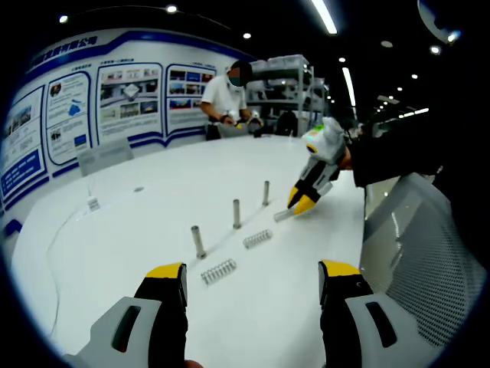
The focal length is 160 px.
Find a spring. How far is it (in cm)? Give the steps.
Pixel: (261, 237)
Endpoints: (243, 244), (271, 232)
Size in the image = √((271 - 243)² + (244 - 232)²) = 30 px
Actual size ≈ 5.4 cm
Distance from the camera = focal length × actual size / size in the image = 160 × 5.4 / 30 = 28.8 cm
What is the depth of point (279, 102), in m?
2.16
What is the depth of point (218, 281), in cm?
19.5
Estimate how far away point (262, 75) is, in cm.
239.7
